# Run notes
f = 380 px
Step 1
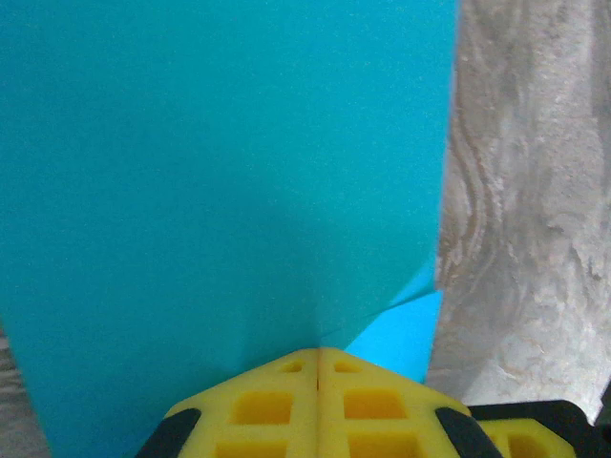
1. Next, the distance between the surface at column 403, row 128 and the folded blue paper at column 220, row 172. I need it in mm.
The distance from the surface at column 403, row 128 to the folded blue paper at column 220, row 172 is 51 mm.
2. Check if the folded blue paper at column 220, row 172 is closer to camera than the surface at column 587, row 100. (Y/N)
Y
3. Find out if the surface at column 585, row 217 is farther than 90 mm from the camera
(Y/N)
Y
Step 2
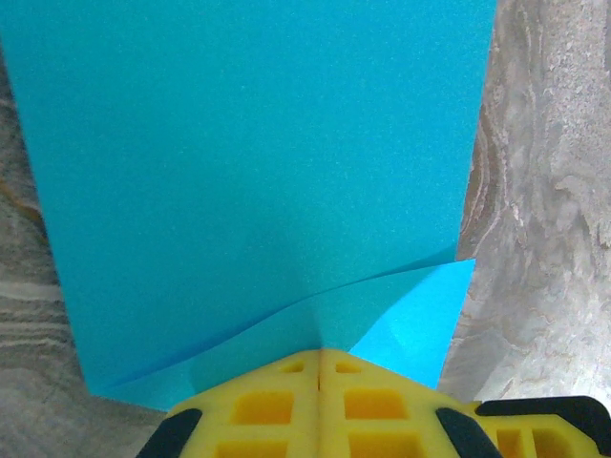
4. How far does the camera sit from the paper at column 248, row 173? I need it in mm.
The camera sees the paper at column 248, row 173 at a depth of 70 mm.
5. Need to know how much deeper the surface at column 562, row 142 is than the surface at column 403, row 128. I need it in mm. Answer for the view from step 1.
Relative to the camera, the surface at column 562, row 142 is deeper than the surface at column 403, row 128 by 65 mm.
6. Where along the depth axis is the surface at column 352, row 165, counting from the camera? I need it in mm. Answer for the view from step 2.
The camera is separated from the surface at column 352, row 165 by 86 mm.
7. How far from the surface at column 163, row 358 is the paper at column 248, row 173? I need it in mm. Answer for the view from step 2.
From the paper at column 248, row 173 to the surface at column 163, row 358 it is 38 mm.
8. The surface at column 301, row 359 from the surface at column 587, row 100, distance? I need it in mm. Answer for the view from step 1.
Measured in 3D, the distance from the surface at column 301, row 359 to the surface at column 587, row 100 is 175 mm.
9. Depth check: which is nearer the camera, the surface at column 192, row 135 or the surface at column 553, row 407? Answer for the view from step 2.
In the comparison between the surface at column 192, row 135 and the surface at column 553, row 407, the closer to the camera is the surface at column 192, row 135.
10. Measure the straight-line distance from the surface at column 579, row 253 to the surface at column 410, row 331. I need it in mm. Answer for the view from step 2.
The estimated distance from the surface at column 410, row 331 to the surface at column 579, row 253 is 144 mm.
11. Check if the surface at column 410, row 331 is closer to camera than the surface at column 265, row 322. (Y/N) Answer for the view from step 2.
N
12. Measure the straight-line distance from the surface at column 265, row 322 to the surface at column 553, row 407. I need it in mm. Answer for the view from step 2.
The Euclidean distance from the surface at column 265, row 322 to the surface at column 553, row 407 measures 107 mm.
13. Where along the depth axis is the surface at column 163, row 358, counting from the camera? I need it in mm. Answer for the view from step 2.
Measured from the camera, the surface at column 163, row 358 is 68 mm away.
